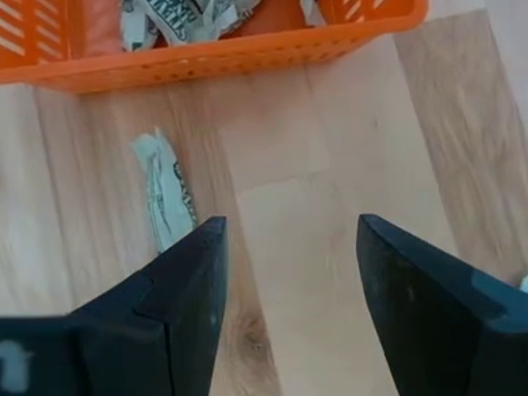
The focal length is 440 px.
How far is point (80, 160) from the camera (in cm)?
19.2
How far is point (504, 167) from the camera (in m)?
0.194
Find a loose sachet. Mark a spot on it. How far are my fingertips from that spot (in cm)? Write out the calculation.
Where the fingertips would meet: at (298, 235), depth ≈ 11.0 cm
Loose sachet: at (164, 187), depth ≈ 17.8 cm
Forward = object depth - fingertip depth = 17.8 - 11.0 = 6.8 cm
Right of the fingertips ≈ -4.8 cm
Down from the fingertips ≈ -0.7 cm
Straight-line distance = sqrt(forward^2 + right^2 + down^2) = sqrt(6.8^2 + (-4.8)^2 + (-0.7)^2) = 8.4 cm
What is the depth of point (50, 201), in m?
0.190
